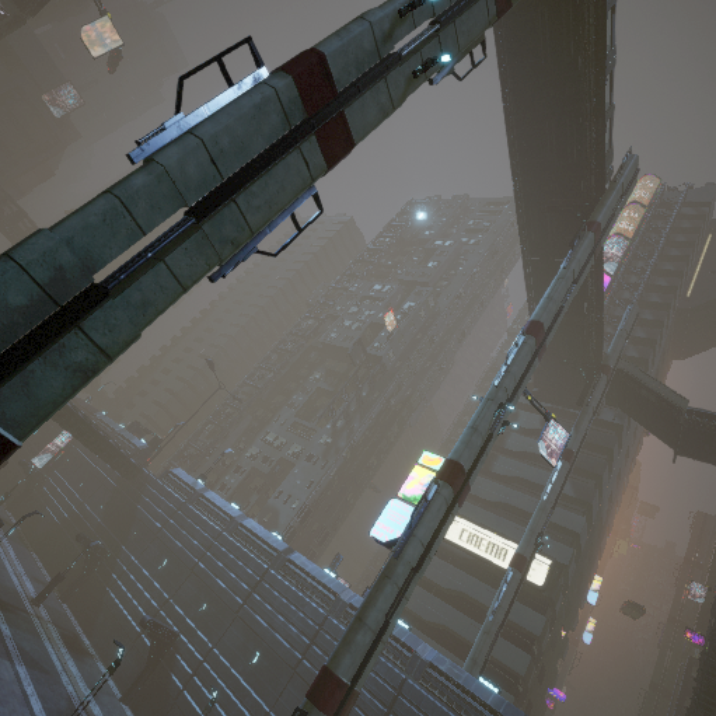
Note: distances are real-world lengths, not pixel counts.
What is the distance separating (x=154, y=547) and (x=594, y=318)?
41727 mm

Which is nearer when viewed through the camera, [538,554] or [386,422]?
[538,554]

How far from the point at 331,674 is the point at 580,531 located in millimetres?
31075

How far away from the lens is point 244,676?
28073 mm

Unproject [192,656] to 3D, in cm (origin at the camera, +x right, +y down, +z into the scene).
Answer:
(-1134, 2031, 2972)

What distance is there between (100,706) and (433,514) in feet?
82.4

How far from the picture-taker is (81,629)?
3395cm

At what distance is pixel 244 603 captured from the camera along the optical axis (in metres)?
31.5

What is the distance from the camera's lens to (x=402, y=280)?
76.7 meters

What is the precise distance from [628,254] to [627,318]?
2012 cm

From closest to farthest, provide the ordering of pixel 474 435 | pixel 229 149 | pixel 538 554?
1. pixel 229 149
2. pixel 474 435
3. pixel 538 554

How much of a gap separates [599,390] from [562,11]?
26.1 metres

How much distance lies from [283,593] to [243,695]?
240 inches

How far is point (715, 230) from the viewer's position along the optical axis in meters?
64.8

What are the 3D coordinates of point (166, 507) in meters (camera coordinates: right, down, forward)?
(-17.77, 13.79, 40.02)

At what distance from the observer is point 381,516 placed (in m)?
19.4

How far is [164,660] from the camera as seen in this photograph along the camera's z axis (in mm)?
30150

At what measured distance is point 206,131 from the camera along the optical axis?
7663 mm

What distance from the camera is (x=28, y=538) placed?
43.4 metres

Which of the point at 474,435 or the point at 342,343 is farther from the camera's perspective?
the point at 342,343

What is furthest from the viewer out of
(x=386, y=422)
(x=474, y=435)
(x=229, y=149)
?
(x=386, y=422)

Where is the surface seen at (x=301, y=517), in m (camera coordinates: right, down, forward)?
(-6.93, 19.24, 53.66)

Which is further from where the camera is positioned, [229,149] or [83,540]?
[83,540]
